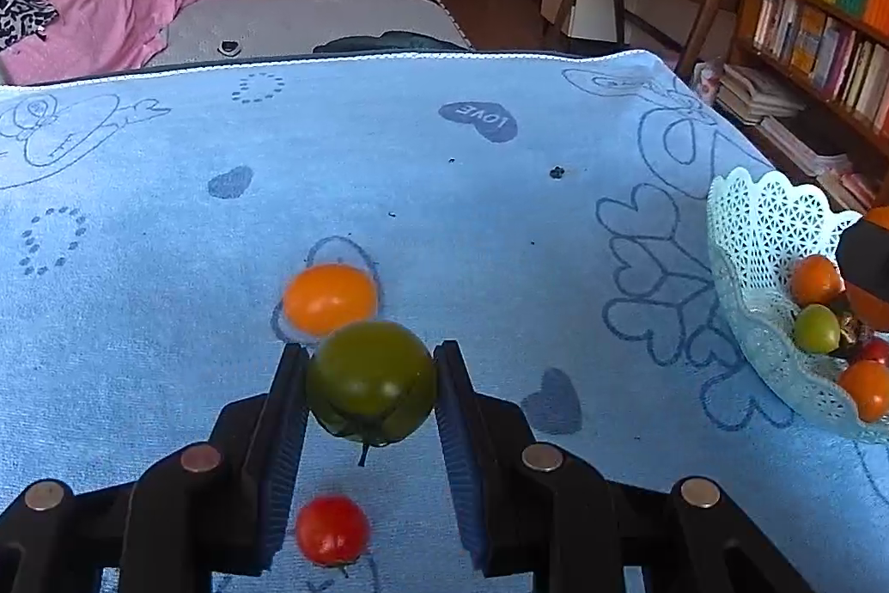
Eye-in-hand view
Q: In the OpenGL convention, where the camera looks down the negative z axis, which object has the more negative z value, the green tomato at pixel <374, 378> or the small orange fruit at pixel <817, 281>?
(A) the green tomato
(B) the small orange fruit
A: B
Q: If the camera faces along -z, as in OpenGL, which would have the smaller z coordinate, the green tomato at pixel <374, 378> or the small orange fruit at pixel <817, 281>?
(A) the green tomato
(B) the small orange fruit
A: B
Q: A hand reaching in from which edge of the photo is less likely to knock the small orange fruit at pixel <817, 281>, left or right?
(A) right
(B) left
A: B
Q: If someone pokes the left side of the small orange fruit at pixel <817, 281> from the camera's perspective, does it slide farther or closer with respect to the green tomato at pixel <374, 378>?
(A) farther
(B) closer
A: A
